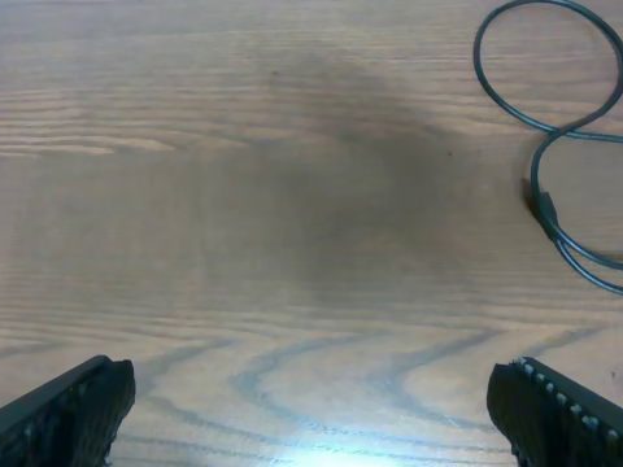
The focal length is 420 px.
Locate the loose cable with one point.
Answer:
(558, 134)

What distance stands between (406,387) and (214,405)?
154 mm

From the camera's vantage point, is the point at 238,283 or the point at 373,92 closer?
the point at 238,283

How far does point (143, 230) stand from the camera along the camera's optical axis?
1.269 ft

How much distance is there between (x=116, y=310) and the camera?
0.37 meters

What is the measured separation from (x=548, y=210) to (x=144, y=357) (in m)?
0.37

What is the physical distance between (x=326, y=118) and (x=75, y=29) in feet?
0.99

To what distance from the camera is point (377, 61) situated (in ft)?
1.39

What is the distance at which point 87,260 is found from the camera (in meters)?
0.38

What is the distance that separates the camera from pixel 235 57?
0.44 m

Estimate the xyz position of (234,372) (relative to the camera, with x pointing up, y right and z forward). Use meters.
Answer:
(-0.114, -0.063, 0.344)

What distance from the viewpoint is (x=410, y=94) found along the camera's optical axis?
41.1 cm

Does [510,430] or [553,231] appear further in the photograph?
[553,231]

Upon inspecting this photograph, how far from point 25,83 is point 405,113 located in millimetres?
399

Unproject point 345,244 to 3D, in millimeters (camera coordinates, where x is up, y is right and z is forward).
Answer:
(-10, 30, 369)

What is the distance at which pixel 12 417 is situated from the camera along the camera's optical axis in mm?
68

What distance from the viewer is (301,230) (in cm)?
37.6

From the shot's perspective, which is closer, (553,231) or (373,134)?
(553,231)
